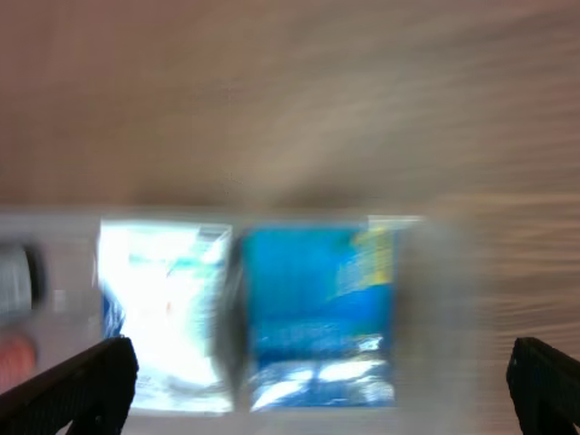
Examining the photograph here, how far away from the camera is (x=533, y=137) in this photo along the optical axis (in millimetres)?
246

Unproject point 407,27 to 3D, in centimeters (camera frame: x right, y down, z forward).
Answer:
(7.7, -12.4, 25.0)

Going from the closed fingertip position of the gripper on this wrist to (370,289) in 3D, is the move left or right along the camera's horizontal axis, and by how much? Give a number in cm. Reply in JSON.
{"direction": "right", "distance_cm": 4.1}

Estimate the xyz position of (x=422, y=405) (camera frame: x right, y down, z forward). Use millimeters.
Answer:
(91, 130, 264)

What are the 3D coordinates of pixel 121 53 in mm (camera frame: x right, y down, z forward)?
(-113, -110, 269)

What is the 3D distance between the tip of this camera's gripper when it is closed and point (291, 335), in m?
0.138

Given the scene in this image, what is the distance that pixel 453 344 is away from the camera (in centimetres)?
25.9

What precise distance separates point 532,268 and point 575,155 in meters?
0.080

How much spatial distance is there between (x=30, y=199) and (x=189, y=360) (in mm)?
163

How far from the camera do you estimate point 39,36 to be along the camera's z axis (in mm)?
274

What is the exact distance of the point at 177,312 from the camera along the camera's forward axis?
226 mm

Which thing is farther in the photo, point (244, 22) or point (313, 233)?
point (244, 22)

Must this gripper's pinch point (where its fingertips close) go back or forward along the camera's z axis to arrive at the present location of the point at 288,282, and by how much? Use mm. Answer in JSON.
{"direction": "forward", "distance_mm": 134}

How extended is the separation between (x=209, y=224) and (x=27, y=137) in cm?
13.9

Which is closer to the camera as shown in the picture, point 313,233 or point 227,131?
point 313,233

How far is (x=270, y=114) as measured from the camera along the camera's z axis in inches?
10.31

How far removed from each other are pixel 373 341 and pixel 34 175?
0.826 feet

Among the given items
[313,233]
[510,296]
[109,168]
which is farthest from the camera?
[109,168]

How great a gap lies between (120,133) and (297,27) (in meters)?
0.139

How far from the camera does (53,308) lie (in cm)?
28.4

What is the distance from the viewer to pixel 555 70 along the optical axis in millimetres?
242

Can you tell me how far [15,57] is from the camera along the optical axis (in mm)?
276

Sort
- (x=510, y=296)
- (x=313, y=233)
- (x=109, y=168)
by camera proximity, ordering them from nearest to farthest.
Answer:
1. (x=313, y=233)
2. (x=510, y=296)
3. (x=109, y=168)

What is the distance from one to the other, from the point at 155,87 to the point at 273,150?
0.296 feet

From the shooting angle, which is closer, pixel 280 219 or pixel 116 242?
pixel 116 242

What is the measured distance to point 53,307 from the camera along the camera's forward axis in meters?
0.284

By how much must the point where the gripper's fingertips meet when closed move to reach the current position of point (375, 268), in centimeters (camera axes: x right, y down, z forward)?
(4.4, -0.4, 13.3)
